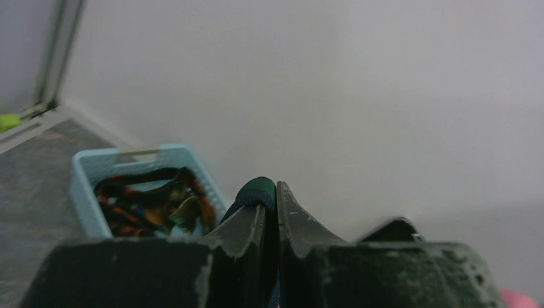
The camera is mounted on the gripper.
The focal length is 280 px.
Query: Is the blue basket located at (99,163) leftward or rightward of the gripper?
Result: Left, judging by the image.
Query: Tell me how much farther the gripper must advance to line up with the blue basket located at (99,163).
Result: 7.4 inches in the pointing direction.
